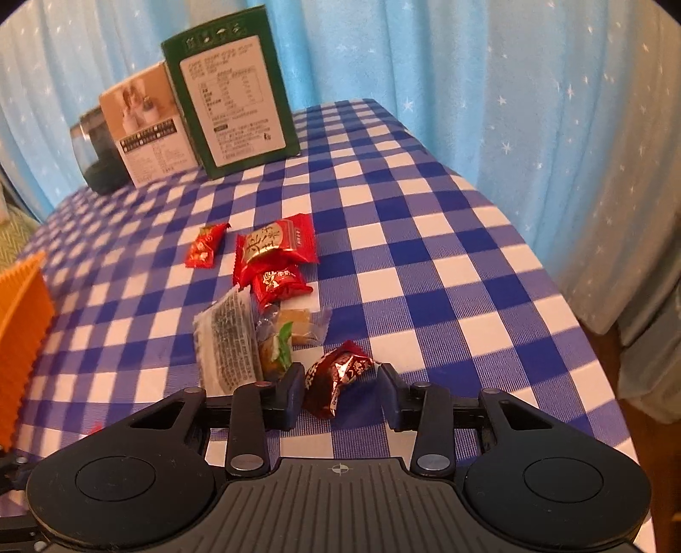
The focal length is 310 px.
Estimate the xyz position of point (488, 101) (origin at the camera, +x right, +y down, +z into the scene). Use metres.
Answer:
(0.309, -0.404, 0.522)

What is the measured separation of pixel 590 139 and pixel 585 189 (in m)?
0.157

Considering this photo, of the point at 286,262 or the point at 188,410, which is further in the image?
the point at 286,262

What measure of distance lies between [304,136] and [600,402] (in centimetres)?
46.1

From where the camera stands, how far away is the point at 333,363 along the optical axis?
16.6cm

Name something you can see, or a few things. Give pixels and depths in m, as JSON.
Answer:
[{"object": "small red sweet", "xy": [278, 283], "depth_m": 0.207}, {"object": "dark red foil sweet", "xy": [338, 376], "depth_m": 0.161}, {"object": "tan sweet", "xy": [293, 329], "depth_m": 0.189}]

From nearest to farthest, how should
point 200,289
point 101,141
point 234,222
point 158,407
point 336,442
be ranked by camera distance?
point 158,407 < point 336,442 < point 200,289 < point 234,222 < point 101,141

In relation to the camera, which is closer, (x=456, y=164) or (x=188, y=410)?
(x=188, y=410)

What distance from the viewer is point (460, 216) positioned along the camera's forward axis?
251 millimetres

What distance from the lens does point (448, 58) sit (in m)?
0.473

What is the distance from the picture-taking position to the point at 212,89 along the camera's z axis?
0.941ft

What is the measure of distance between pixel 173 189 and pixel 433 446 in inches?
17.24

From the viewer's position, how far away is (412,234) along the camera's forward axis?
24.4 centimetres

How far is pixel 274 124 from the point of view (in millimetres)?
337

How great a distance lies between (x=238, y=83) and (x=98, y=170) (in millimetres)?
349

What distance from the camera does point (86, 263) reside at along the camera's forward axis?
1.008 ft

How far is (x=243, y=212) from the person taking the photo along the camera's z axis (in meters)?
0.299

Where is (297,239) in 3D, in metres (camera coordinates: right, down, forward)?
(-0.031, -0.039, 0.225)
